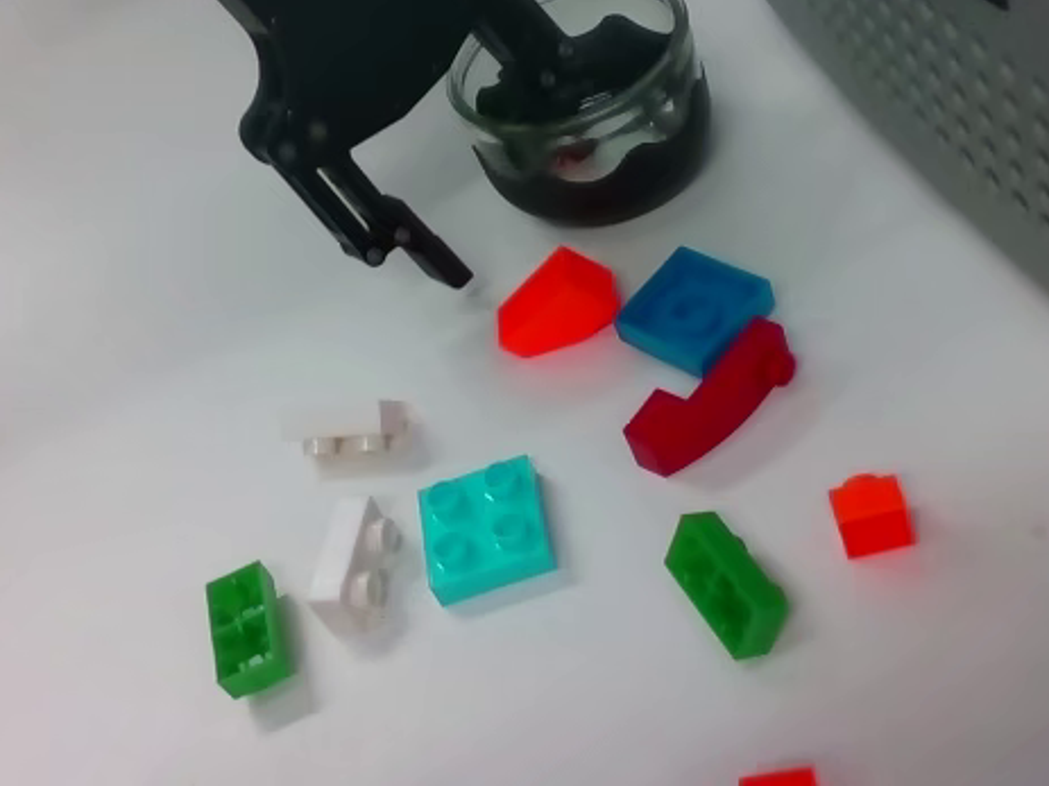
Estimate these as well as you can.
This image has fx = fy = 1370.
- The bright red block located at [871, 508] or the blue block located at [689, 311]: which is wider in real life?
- The blue block
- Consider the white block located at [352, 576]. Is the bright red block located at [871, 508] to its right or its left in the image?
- Right
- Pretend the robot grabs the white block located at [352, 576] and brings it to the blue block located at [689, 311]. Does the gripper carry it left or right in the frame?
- Right
